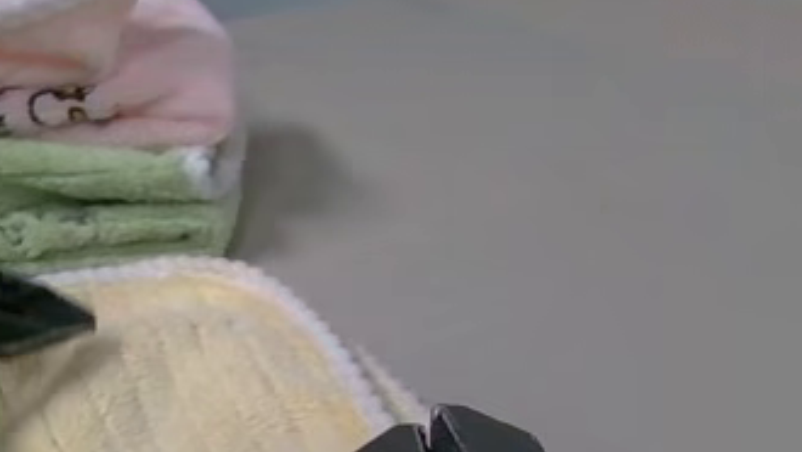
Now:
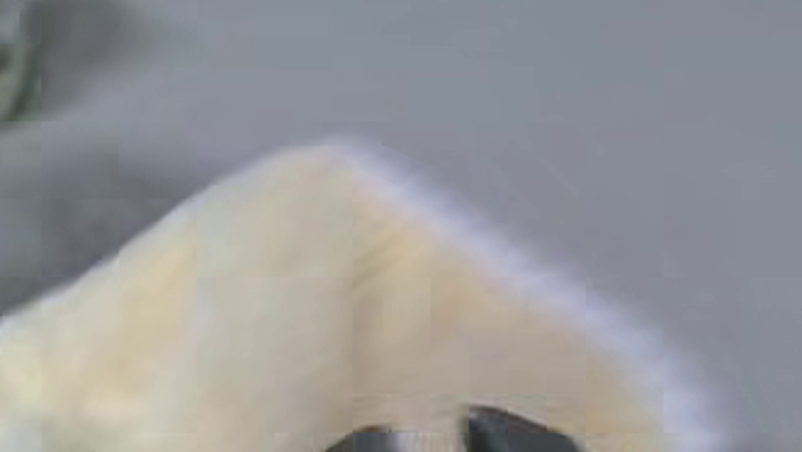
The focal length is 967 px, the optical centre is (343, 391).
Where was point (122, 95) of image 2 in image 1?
[334, 258]
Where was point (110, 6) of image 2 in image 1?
[318, 156]
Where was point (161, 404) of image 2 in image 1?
out of view
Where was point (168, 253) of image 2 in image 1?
out of view
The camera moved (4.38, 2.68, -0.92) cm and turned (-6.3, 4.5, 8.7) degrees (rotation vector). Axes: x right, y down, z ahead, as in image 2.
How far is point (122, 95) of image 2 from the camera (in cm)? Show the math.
Match in image 1: (334, 258)
Lens distortion: small
Without the rotation = (334, 258) rotated by (6.3, -4.5, -8.7) degrees = (228, 156)
Disparity in x = 228 - 122 = 106 px
Pixels from centre = 228 - 343 = -115 px
Depth = (focal length * move right - pixels from centre * move ahead) / disparity = (967 * 4.38 - (-115) * (-0.92)) / 106 = (4235.46 - 105.8) / 106 = 4129.66 / 106 = 39.0 cm
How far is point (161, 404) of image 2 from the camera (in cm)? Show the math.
Match in image 1: out of view, so can't triangulate
Depth ~ 19.1 cm
